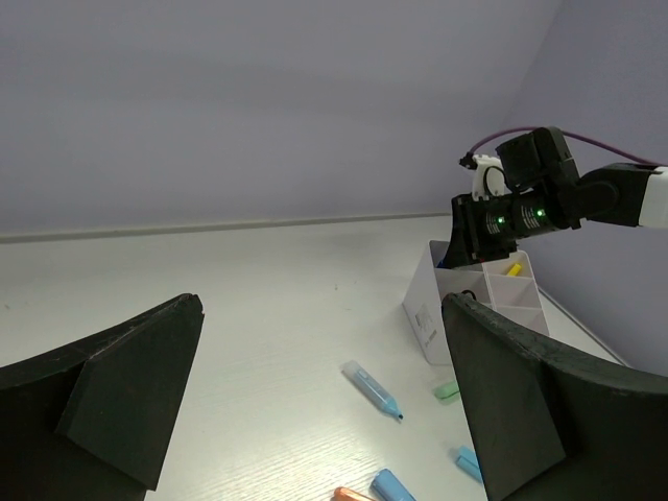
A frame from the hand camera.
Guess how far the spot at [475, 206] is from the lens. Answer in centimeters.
About 55.3 cm
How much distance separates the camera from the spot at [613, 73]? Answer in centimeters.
About 75.7 cm
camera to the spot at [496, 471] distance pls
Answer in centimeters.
About 10.4 cm
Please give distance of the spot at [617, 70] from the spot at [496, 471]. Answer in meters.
About 0.898 m
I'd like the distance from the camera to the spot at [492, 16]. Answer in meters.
About 0.781 m
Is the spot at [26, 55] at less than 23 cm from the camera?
No
